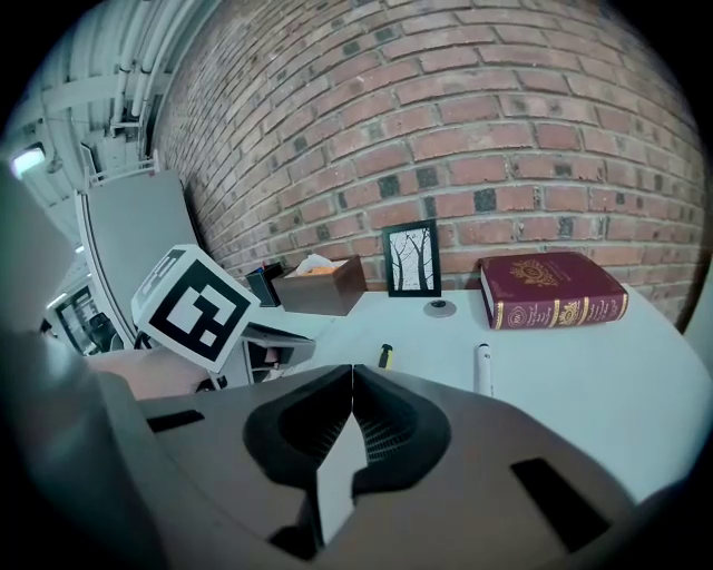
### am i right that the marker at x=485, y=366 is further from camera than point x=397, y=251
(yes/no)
No.

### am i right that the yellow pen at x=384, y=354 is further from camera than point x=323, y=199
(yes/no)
No.

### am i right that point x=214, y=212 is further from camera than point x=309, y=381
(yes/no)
Yes.

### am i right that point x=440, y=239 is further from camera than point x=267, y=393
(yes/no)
Yes.

